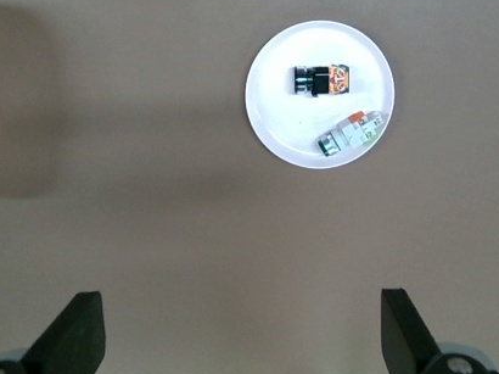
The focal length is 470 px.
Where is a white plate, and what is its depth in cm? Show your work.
Pixel: (287, 119)
Opposite edges: (246, 95), (393, 95)
Size in the image = 393 - 246 = 147 px
True size: about 18.4 cm
Depth = focal length * true size / size in the image = 470 * 18.4 / 147 = 58.8 cm
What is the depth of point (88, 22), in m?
0.595
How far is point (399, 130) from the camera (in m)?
0.607
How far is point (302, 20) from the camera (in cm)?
58.5
